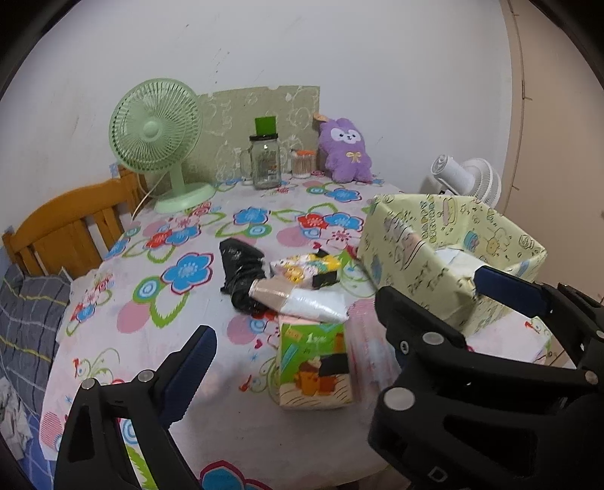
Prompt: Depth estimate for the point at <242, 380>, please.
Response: Roughly 0.181 m

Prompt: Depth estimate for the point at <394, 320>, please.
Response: Roughly 0.087 m

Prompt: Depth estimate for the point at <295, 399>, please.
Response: Roughly 0.144 m

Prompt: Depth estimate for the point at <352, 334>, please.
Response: Roughly 0.202 m

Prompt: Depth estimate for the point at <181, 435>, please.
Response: Roughly 0.131 m

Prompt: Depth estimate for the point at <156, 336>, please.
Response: Roughly 0.211 m

